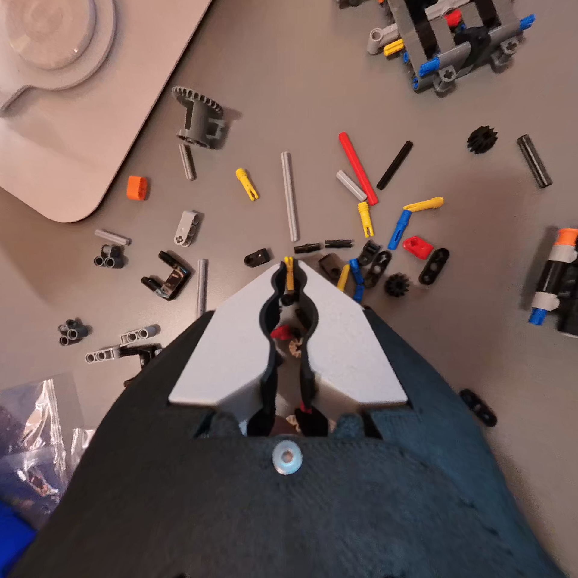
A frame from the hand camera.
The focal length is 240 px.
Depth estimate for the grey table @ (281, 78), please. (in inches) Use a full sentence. The camera is separated from the grey table @ (281, 78) by 6.0 inches.
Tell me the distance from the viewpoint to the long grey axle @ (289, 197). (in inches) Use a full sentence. The long grey axle @ (289, 197) has a depth from the camera of 5.9 inches.
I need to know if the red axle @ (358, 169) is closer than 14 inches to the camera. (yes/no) yes
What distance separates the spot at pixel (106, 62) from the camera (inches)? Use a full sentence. Measured from the camera, the spot at pixel (106, 62) is 6.4 inches away.
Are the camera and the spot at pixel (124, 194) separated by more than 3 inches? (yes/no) yes
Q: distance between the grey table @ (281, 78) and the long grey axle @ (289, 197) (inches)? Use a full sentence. The distance from the grey table @ (281, 78) to the long grey axle @ (289, 197) is 3.0 inches.
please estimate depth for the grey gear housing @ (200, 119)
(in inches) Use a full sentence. From the lens, the grey gear housing @ (200, 119) is about 5.5 inches away.
